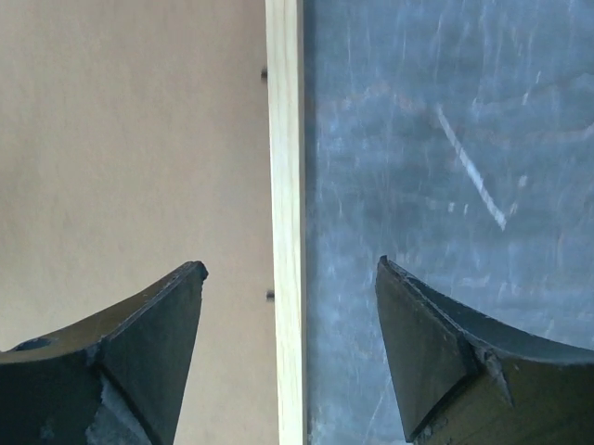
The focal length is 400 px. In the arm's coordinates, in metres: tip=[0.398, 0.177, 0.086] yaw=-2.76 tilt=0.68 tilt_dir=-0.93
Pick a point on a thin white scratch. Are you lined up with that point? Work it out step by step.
Thin white scratch: pixel (467, 162)
Where the gripper would land if lowered vertically: (317, 221)
Error right in the picture ≈ 0.075 m
Error up in the picture ≈ 0.034 m
Picture right, in the arm's axes = (cos(yaw), sin(yaw)) = (cos(-2.76), sin(-2.76)) = (-0.928, -0.372)
Picture up, in the arm's axes = (-sin(yaw), cos(yaw)) = (0.372, -0.928)
Move = error right × picture right + error up × picture up = 0.075 × (-0.928, -0.372) + 0.034 × (0.372, -0.928) = (-0.057, -0.059) m
Goal = tip + move = (0.398, 0.177) + (-0.057, -0.059) = (0.341, 0.118) m
Length of the move = √((-0.057)² + (-0.059)²) = 0.082 m
Lined up (within 0.02 m)? 0.082 ≥ 0.02, so no
